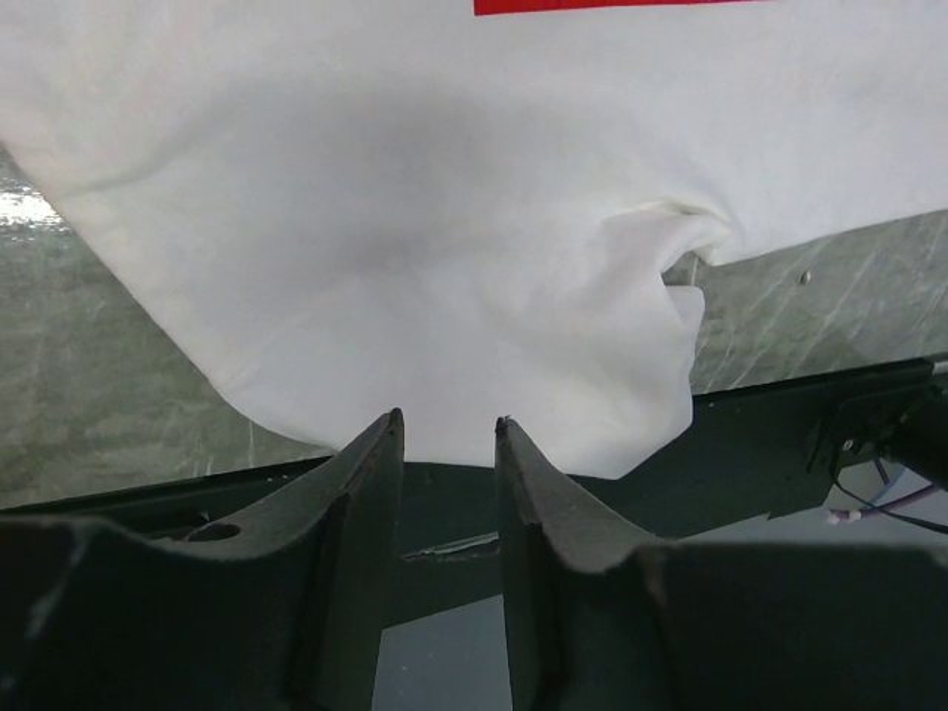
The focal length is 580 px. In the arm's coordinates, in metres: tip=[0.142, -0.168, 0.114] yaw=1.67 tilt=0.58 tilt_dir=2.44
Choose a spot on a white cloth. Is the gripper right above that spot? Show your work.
White cloth: pixel (445, 222)
Spot straight below the gripper: (346, 290)
Error right in the picture ≈ 0.043 m
Error up in the picture ≈ 0.024 m
Picture right, in the arm's axes = (cos(yaw), sin(yaw)) = (cos(1.67), sin(1.67)) = (-0.099, 0.995)
Picture up, in the arm's axes = (-sin(yaw), cos(yaw)) = (-0.995, -0.099)
Move = error right × picture right + error up × picture up = 0.043 × (-0.099, 0.995) + 0.024 × (-0.995, -0.099) = (-0.028, 0.040) m
New position = tip + move = (0.142, -0.168) + (-0.028, 0.040) = (0.114, -0.128) m
Distance to move = √((-0.028)² + 0.040²) = 0.049 m
Lined up (within 0.02 m)? 0.049 ≥ 0.02, so no
